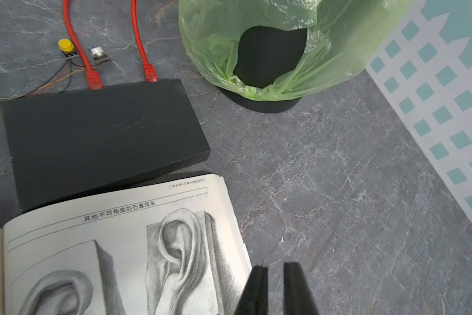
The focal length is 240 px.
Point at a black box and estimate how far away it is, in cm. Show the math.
Position in the image: (102, 135)
Endpoints: (94, 90), (117, 188)
Span in pixels = √((117 − 94)² + (188 − 90)²) = 101 px
True span ≈ 10.2 cm
Distance = focal length × true span ÷ span in pixels = 240 × 10.2 ÷ 101 = 24.2 cm
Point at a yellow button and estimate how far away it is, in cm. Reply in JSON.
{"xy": [65, 45], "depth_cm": 26.9}
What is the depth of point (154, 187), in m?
0.245
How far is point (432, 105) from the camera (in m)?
0.535
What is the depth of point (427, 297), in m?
0.337
